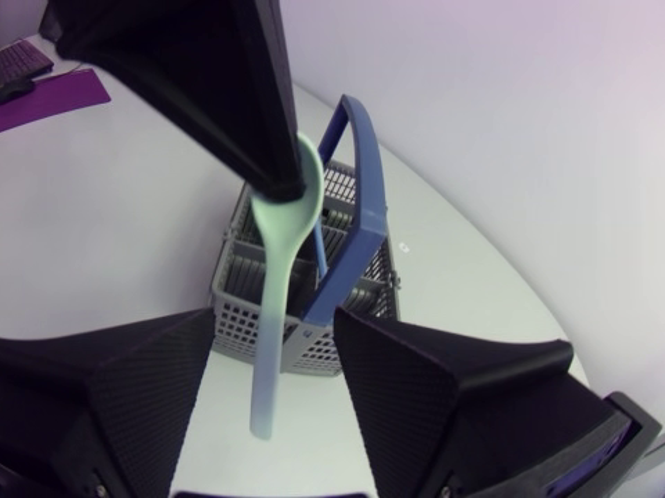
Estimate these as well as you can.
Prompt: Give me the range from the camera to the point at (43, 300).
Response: The point at (43, 300) sits about 22.3 cm away.

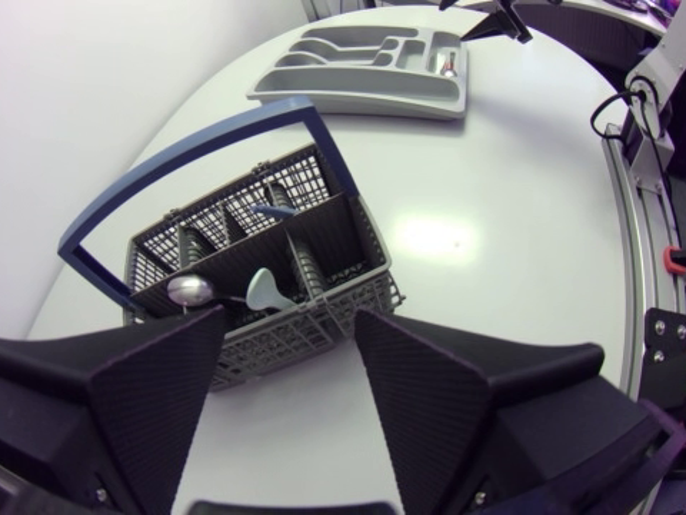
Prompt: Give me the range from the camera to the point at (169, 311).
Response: The point at (169, 311) sits about 27.2 cm away.

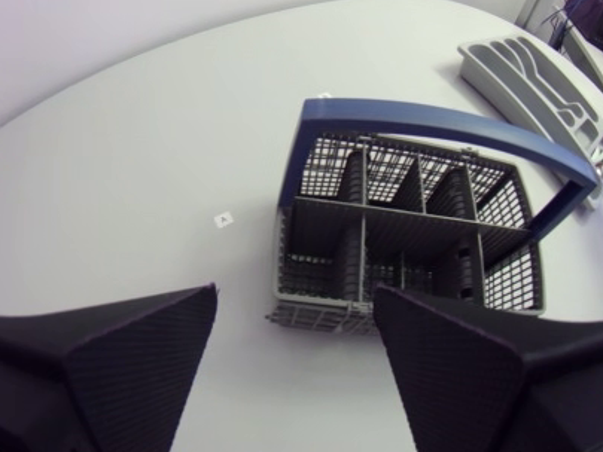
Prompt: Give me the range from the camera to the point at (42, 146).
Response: The point at (42, 146) sits about 38.7 cm away.

